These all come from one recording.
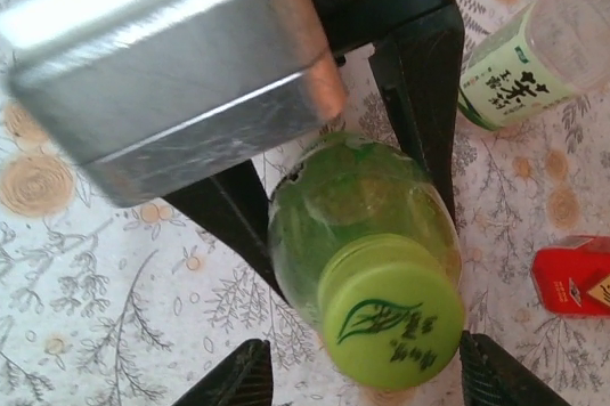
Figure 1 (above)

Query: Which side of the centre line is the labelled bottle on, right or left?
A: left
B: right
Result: B
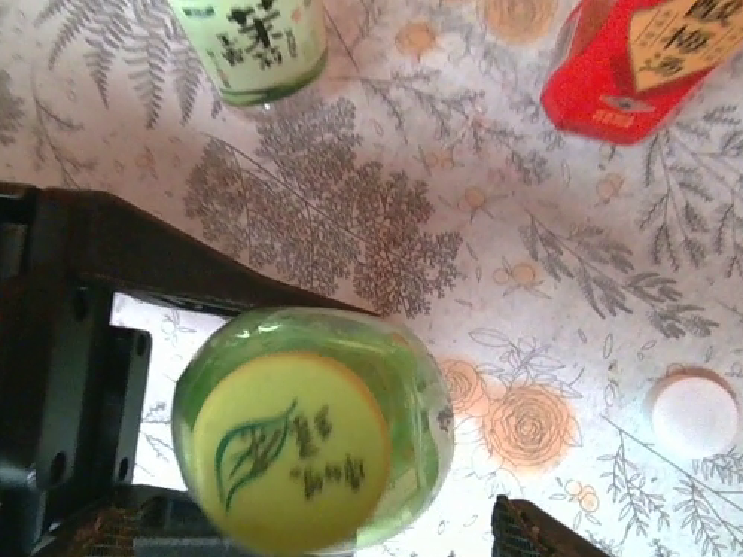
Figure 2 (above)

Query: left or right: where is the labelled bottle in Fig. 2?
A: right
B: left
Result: B
